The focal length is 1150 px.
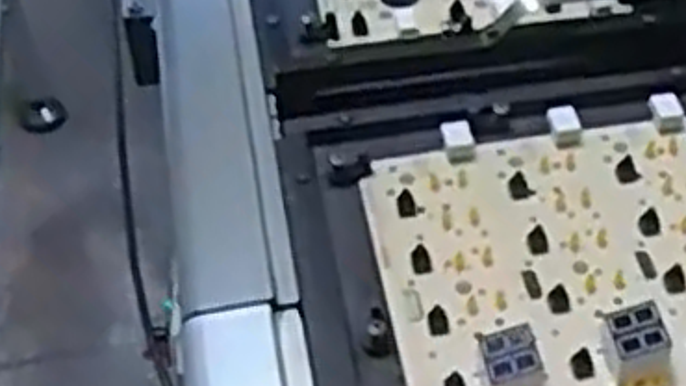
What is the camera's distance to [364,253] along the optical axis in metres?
0.508

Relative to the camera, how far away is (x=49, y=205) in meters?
1.506

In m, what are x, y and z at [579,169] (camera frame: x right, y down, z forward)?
(0.112, -0.011, 0.539)

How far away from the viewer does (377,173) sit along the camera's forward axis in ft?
1.786

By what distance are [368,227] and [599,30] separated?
180 mm

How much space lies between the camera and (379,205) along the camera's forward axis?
1.741 ft

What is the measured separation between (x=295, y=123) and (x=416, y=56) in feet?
0.250

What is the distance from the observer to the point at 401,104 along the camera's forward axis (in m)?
0.569

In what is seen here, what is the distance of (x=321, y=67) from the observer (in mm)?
601

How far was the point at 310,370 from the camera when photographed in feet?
1.536

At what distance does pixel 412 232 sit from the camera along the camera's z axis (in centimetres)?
51.7

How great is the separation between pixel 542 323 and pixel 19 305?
1.114 meters

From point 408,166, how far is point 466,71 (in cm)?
7.0

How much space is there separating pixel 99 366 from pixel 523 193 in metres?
0.990

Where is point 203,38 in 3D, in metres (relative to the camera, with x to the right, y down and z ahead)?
(-0.069, -0.078, 0.606)

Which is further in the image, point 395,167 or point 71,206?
point 71,206

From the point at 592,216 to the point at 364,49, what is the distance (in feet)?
0.534

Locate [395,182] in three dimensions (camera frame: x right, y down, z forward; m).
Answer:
(0.025, -0.005, 0.541)

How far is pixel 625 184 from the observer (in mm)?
530
